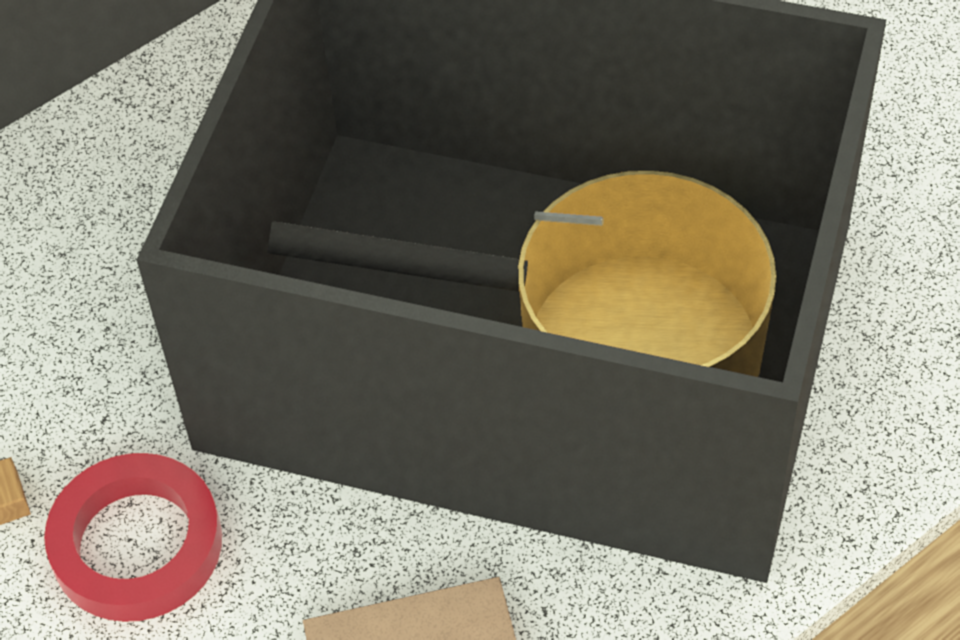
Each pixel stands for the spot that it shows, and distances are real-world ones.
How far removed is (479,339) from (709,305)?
1.008 ft

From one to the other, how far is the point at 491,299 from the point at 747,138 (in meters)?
0.21

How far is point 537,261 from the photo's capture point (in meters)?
1.42

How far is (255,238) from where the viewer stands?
4.648ft

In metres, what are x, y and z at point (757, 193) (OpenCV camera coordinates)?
(0.200, -0.091, 1.480)

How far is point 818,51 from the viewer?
134.5 centimetres

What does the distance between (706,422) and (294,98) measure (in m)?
0.41

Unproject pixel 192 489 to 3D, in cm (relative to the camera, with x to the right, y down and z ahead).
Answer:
(-19.1, 11.3, 136.6)

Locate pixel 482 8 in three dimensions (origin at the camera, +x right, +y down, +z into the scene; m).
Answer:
(0.002, -0.212, 1.402)

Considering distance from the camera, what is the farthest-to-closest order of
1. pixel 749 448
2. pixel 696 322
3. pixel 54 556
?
pixel 696 322 → pixel 54 556 → pixel 749 448

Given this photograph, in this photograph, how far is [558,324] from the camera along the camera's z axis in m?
1.45

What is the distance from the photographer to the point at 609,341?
56.75 inches

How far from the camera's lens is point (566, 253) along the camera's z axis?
1449 mm

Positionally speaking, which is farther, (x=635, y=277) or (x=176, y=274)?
(x=635, y=277)

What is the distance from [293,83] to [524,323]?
0.772 ft

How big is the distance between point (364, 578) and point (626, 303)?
27.8 centimetres

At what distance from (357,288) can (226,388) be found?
0.18 metres

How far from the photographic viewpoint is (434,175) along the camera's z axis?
5.043 ft

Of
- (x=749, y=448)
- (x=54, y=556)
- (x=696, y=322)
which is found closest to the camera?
(x=749, y=448)

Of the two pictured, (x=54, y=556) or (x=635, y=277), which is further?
(x=635, y=277)

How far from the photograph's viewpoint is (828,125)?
140.0 cm

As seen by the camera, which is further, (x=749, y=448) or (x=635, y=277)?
(x=635, y=277)

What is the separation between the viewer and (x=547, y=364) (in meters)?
1.20
